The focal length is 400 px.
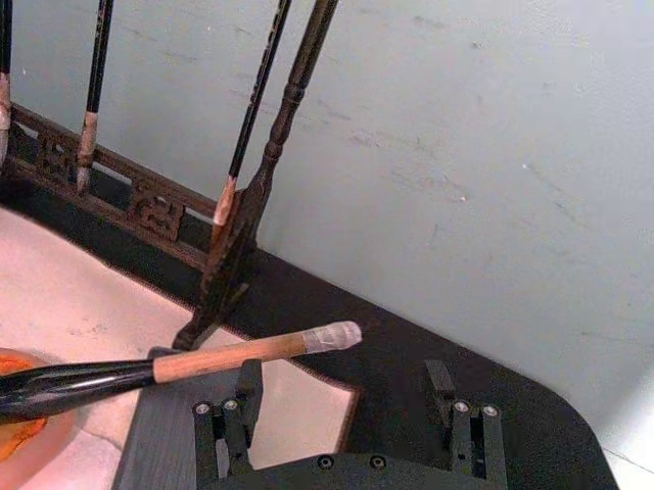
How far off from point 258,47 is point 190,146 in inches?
5.52

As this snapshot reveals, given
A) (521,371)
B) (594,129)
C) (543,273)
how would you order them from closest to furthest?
(594,129) → (543,273) → (521,371)

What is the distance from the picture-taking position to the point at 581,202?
0.382 m

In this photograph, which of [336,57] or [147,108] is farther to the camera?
[147,108]

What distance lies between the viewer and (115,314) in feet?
1.027

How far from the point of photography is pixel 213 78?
43.8 cm

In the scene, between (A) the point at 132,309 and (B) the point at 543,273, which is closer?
(A) the point at 132,309

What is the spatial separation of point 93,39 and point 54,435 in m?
0.438

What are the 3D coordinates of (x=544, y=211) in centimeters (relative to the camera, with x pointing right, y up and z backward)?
(21.6, 3.3, -39.4)

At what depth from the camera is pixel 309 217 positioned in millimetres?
465

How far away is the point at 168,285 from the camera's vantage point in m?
0.366

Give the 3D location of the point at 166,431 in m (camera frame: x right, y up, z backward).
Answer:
(-0.096, -0.113, -0.241)

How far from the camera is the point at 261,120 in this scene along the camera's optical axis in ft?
1.444

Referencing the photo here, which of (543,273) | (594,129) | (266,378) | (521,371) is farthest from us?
(521,371)

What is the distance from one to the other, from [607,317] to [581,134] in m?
0.193

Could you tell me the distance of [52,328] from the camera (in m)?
0.283

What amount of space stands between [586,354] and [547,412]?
82 mm

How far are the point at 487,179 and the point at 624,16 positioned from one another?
0.534 ft

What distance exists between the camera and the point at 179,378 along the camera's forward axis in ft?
0.710

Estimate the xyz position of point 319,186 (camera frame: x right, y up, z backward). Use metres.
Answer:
(-0.006, 0.066, -0.449)

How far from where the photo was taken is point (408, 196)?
0.425 metres

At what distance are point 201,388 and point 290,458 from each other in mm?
76

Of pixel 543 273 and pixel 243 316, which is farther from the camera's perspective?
pixel 543 273
